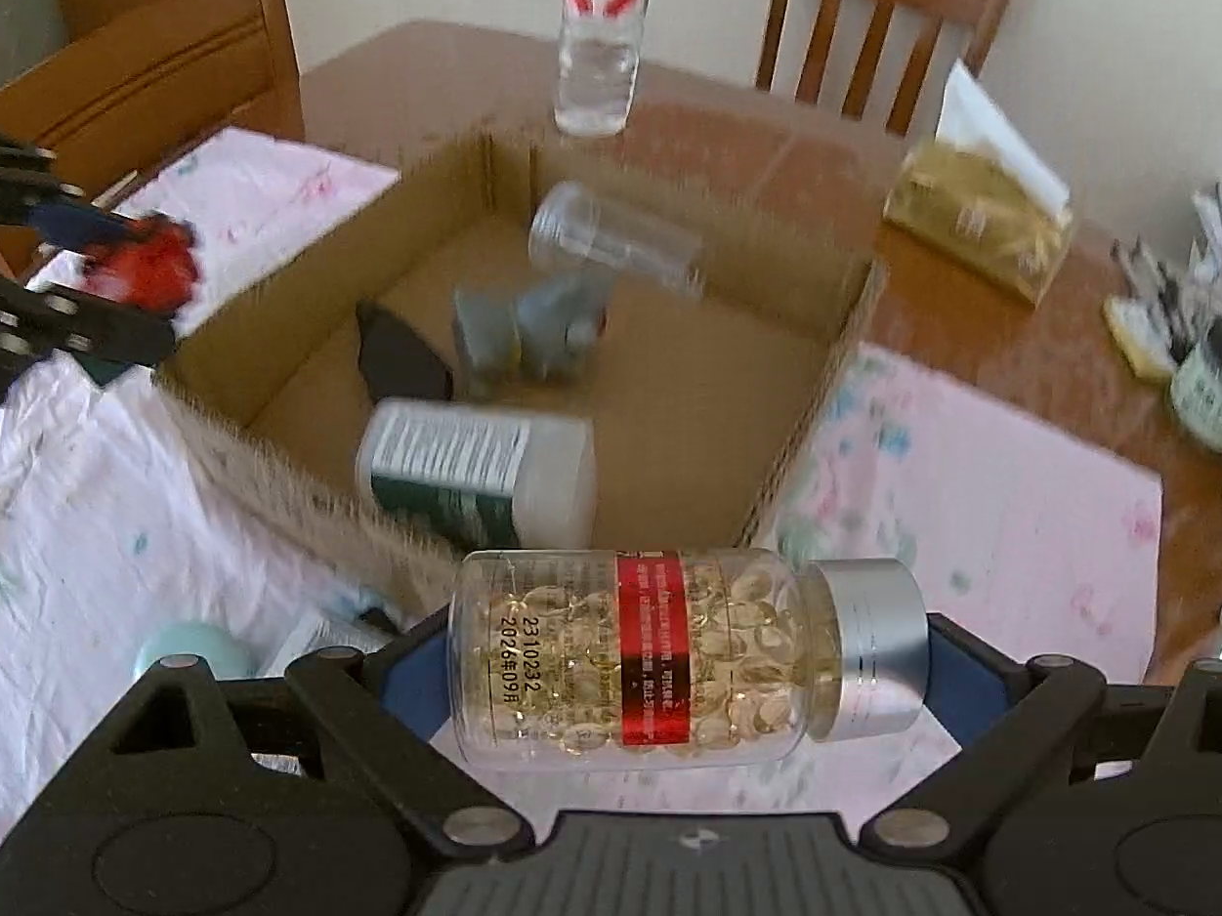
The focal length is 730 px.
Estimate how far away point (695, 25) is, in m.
1.188
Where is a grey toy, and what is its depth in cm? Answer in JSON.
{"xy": [540, 335], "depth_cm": 31.5}
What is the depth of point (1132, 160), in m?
1.049
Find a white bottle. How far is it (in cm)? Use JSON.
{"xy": [601, 21], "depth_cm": 45.6}
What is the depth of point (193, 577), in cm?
27.0
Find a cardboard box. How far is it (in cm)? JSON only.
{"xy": [703, 396], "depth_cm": 36.2}
